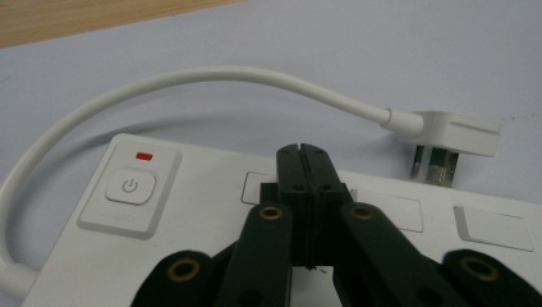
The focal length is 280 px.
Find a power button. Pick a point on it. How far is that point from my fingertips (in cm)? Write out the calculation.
Where the fingertips would meet: at (294, 172), depth ≈ 11.4 cm
Power button: at (131, 184), depth ≈ 10.9 cm
Ahead = object depth - fingertip depth = 10.9 - 11.4 = -0.5 cm
Right of the fingertips ≈ -6.5 cm
Down from the fingertips ≈ 0.5 cm
Total distance = sqrt(ahead^2 + right^2 + down^2) = sqrt((-0.5)^2 + (-6.5)^2 + 0.5^2) = 6.5 cm
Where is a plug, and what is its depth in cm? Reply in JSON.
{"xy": [458, 133], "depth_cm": 12.5}
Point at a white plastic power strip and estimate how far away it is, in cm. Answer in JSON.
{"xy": [170, 195], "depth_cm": 11.1}
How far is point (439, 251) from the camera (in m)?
0.107
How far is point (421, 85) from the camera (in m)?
0.188
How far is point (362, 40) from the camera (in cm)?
20.8
